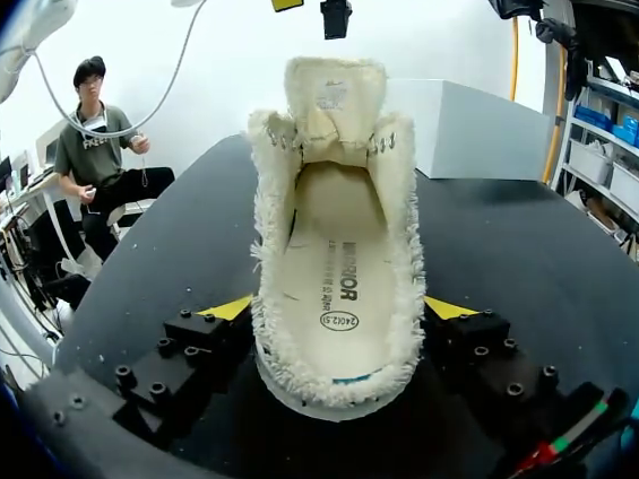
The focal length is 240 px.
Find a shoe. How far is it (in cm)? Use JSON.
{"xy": [339, 301], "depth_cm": 11.4}
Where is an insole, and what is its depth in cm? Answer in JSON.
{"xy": [336, 276], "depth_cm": 12.8}
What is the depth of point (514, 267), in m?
0.16
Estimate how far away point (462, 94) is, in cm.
26.0
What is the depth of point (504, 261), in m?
0.17
